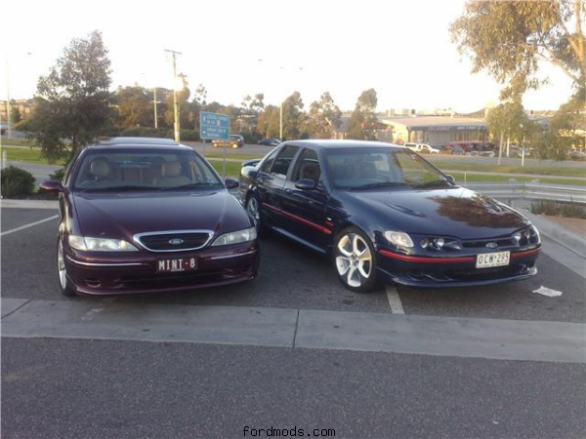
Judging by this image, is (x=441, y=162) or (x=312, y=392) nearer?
(x=312, y=392)

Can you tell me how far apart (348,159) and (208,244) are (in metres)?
2.29

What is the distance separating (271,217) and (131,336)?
3.28m

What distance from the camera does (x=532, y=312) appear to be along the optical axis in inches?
195

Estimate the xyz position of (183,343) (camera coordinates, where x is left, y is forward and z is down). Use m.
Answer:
(0.83, 4.07, 0.94)

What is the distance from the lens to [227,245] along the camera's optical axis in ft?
15.9

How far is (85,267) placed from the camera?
4.50m

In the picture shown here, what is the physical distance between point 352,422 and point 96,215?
302 centimetres

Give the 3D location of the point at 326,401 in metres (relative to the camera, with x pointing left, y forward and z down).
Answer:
(-0.20, 3.25, 1.10)

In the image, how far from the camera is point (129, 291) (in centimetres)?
457

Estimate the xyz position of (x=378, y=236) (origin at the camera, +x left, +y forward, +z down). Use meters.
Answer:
(-0.80, 5.01, 0.16)

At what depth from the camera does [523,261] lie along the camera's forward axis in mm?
5109

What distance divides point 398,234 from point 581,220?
5.94 m

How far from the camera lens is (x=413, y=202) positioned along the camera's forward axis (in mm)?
5457

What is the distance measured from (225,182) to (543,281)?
12.3 ft

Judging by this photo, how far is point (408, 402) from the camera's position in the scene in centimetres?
326

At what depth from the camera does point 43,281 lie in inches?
219

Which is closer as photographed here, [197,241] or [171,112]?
[197,241]

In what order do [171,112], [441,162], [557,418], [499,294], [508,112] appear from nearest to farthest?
[557,418] < [499,294] < [508,112] < [441,162] < [171,112]

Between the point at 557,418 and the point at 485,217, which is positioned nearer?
the point at 557,418

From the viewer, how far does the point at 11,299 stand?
498 centimetres

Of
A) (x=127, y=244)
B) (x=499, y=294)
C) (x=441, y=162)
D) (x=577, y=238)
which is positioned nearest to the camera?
(x=127, y=244)

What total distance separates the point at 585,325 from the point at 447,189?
211 cm
